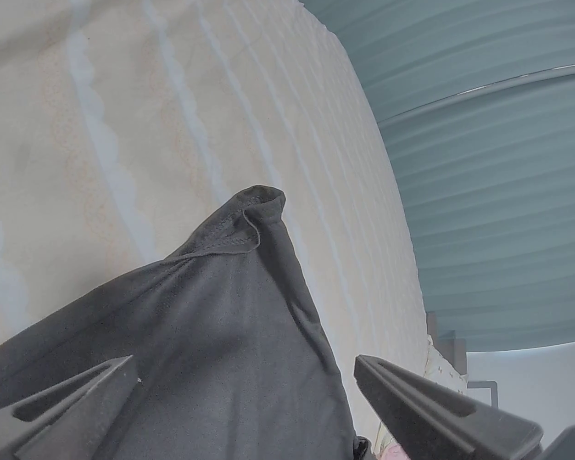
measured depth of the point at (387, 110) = 1.22 m
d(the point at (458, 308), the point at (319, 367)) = 1.69 m
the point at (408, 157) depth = 1.30 m
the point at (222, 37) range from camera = 0.23 m
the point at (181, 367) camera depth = 0.11 m
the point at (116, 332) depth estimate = 0.09 m
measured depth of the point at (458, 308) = 1.43 m
